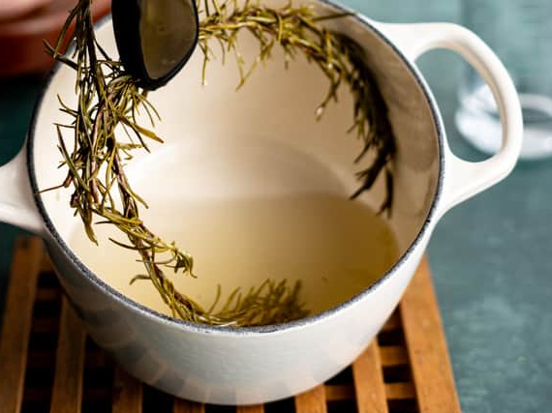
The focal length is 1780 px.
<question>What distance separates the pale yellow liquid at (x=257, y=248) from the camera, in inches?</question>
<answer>Close to 30.5 inches.</answer>
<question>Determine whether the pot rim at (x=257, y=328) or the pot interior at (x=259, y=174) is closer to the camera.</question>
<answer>Pretty sure it's the pot rim.</answer>
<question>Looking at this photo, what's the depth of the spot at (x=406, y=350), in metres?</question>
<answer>Its depth is about 0.760 metres.</answer>
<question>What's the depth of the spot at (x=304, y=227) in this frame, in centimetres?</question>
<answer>The spot at (x=304, y=227) sits about 79.0 centimetres away.</answer>
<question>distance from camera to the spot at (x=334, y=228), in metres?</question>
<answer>It's 0.788 metres away.</answer>
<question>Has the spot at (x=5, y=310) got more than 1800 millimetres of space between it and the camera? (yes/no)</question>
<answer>No.</answer>
